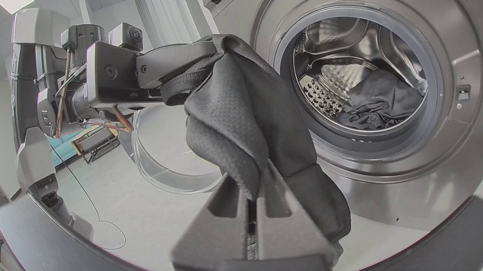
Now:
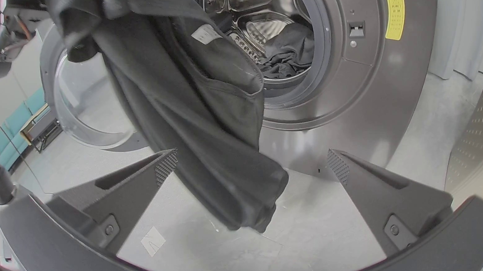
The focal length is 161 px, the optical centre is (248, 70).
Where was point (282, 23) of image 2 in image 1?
[360, 67]
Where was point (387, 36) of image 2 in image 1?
out of view
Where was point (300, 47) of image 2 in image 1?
[392, 98]
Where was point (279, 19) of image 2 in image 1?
[358, 63]
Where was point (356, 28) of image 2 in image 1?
[463, 92]
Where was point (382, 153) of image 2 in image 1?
[461, 200]
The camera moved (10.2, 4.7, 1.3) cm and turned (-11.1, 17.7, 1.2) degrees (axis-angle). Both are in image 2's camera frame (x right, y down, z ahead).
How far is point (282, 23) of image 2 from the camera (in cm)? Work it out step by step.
Match in image 1: (360, 67)
Lens distortion: too large to triangulate
Depth by eye ≈ 53.7 cm
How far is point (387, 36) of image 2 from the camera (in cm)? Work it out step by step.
Match in image 1: out of view, so can't triangulate
Depth by eye ≈ 15.3 cm
